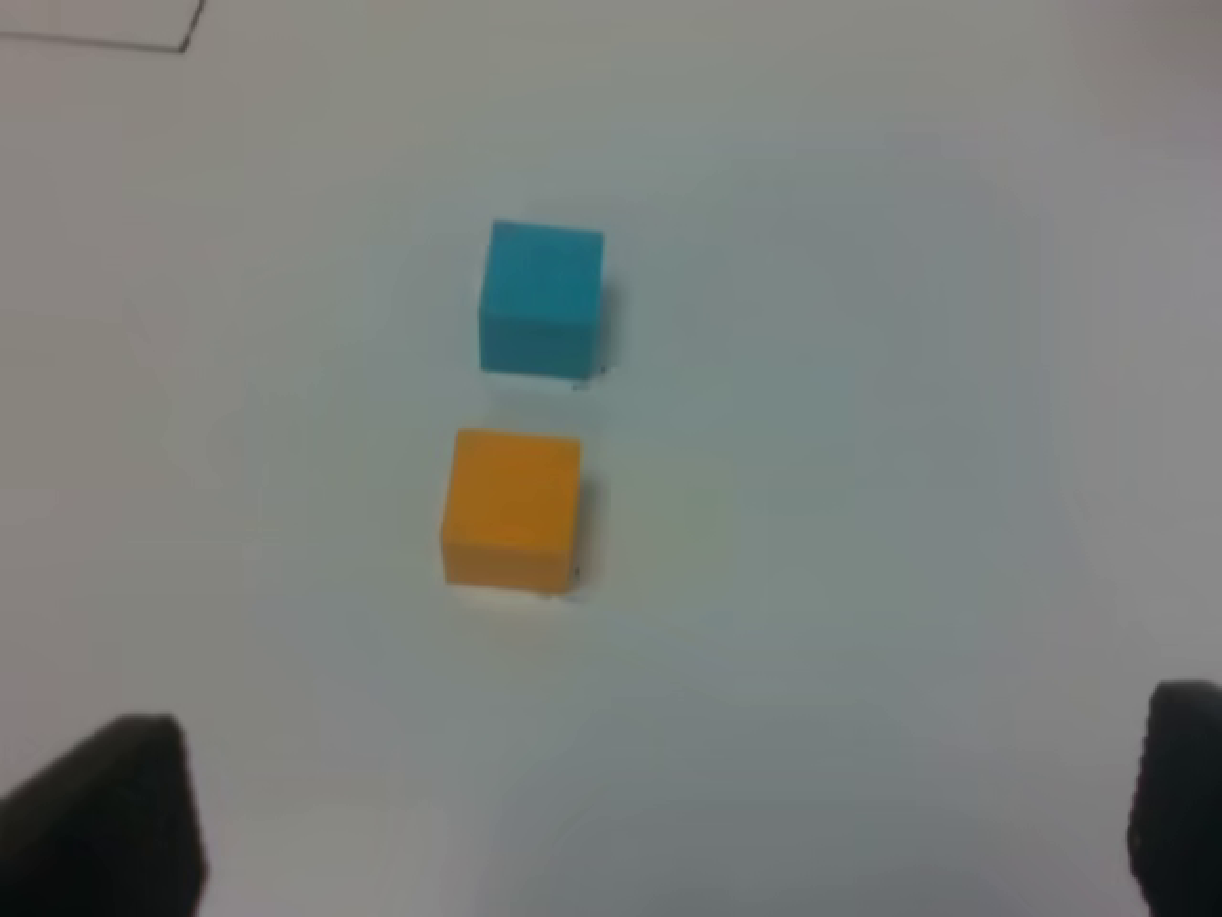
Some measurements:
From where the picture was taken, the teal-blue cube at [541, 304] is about 39.1cm away.
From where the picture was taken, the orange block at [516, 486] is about 35.8cm away.
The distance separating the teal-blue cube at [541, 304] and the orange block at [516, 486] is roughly 7.0cm.
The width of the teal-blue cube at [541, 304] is 4.1cm.
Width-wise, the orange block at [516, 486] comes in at 3.9cm.
